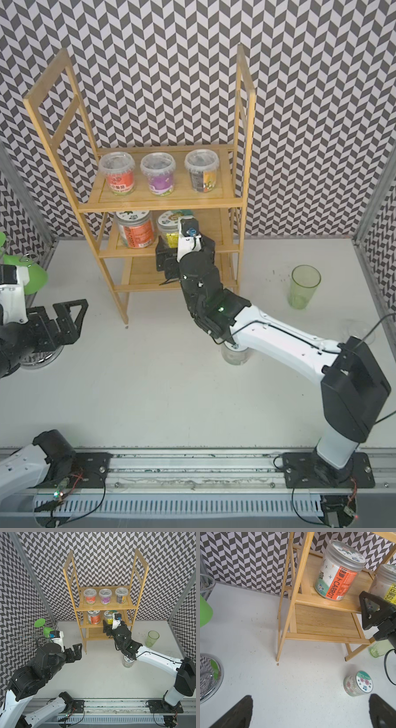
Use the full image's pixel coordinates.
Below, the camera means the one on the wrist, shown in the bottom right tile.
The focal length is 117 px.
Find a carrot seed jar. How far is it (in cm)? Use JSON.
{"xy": [336, 571], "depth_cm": 22.7}
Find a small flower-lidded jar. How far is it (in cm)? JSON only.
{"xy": [358, 683], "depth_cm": 44.5}
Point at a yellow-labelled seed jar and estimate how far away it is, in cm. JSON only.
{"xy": [394, 589], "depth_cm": 24.0}
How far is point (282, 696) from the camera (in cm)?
41.7
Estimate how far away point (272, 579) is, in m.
0.602
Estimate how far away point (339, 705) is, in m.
0.463
